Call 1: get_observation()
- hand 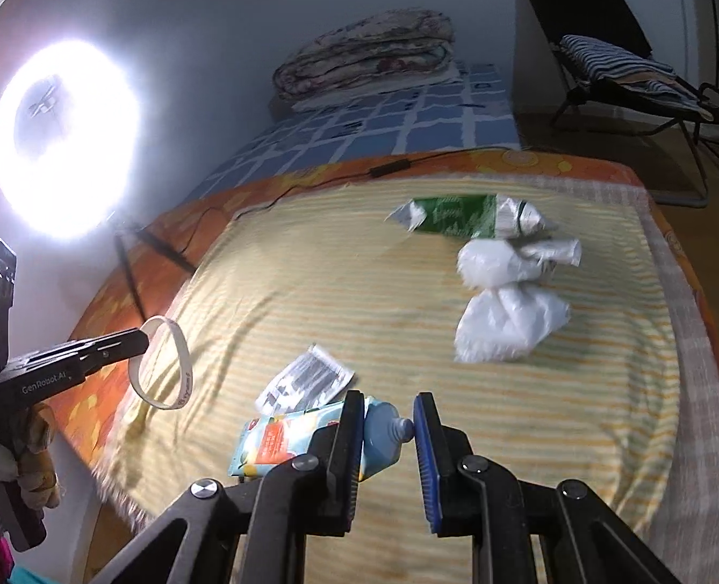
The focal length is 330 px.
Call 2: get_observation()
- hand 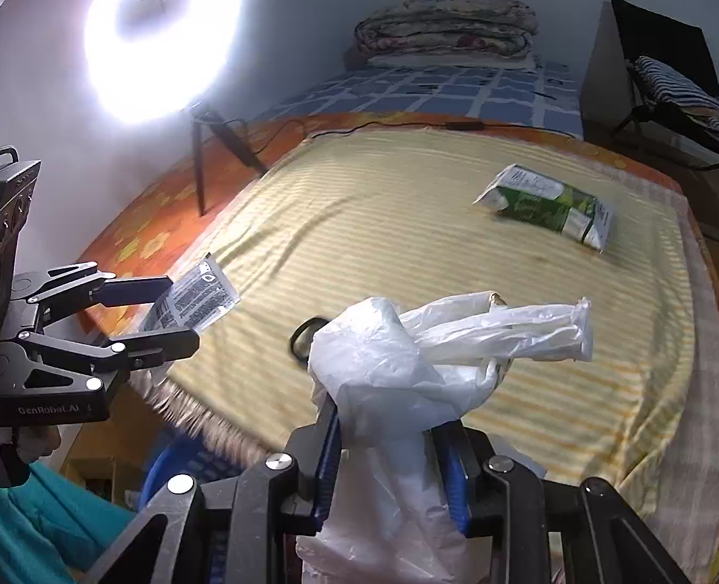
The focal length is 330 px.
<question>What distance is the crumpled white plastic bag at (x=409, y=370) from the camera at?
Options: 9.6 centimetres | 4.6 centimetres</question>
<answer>9.6 centimetres</answer>
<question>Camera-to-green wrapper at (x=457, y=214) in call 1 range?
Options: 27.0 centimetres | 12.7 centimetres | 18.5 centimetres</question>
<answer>27.0 centimetres</answer>
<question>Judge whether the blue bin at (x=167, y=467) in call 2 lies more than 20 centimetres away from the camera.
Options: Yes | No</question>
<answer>Yes</answer>
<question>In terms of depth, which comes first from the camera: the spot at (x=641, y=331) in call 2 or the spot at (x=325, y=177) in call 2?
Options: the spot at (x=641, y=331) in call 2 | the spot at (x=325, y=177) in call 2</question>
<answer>the spot at (x=641, y=331) in call 2</answer>
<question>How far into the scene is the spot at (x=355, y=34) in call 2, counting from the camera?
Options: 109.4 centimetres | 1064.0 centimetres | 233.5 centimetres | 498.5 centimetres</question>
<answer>109.4 centimetres</answer>
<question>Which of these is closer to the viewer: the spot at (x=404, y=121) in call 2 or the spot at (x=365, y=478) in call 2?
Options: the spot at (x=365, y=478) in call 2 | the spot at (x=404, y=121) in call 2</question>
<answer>the spot at (x=365, y=478) in call 2</answer>
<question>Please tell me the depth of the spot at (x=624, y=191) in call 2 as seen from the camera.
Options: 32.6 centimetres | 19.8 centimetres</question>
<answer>32.6 centimetres</answer>
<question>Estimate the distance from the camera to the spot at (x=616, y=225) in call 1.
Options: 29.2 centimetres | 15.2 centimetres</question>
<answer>29.2 centimetres</answer>
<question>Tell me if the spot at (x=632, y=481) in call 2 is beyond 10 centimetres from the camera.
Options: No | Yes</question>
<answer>Yes</answer>
